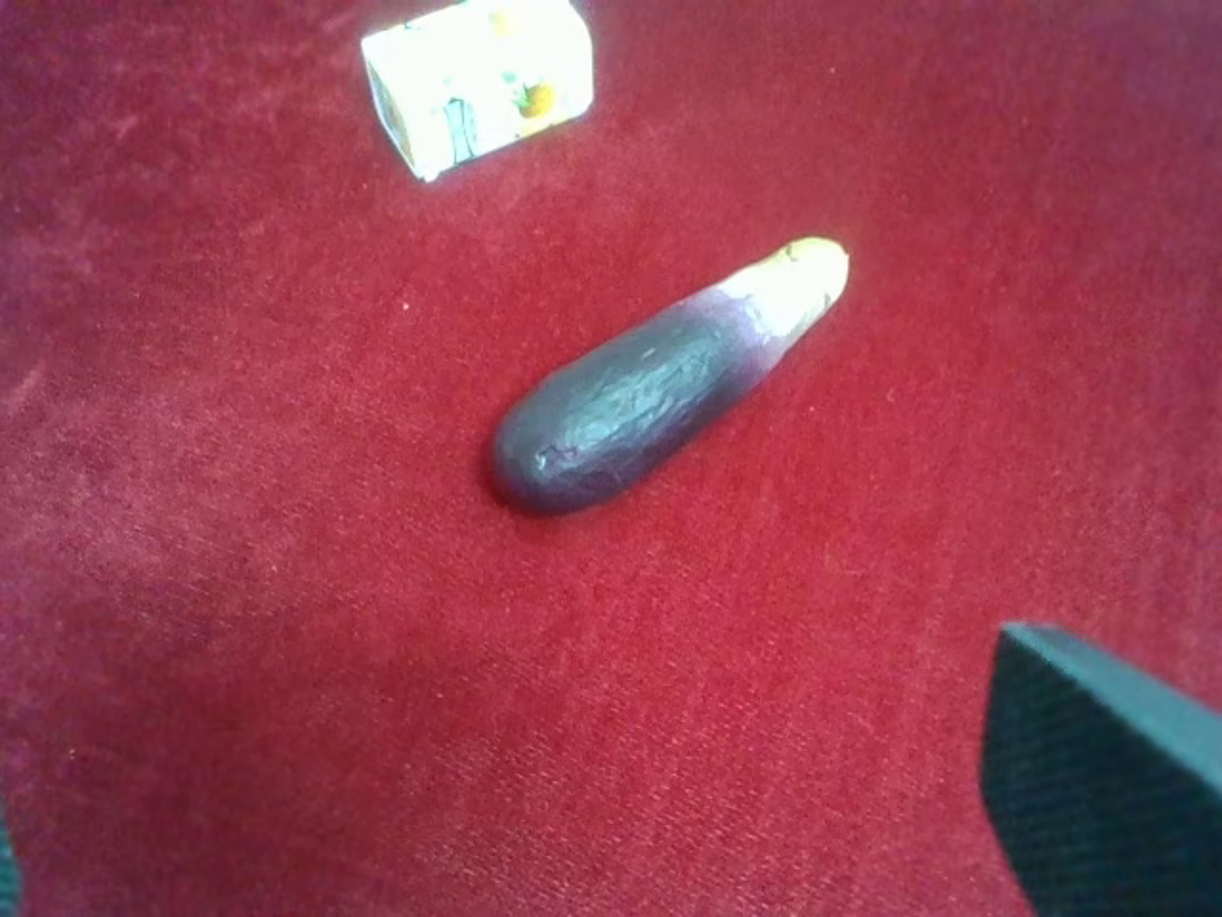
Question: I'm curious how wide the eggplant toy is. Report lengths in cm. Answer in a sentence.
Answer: The physical width of the eggplant toy comes out to 3.9 centimeters.

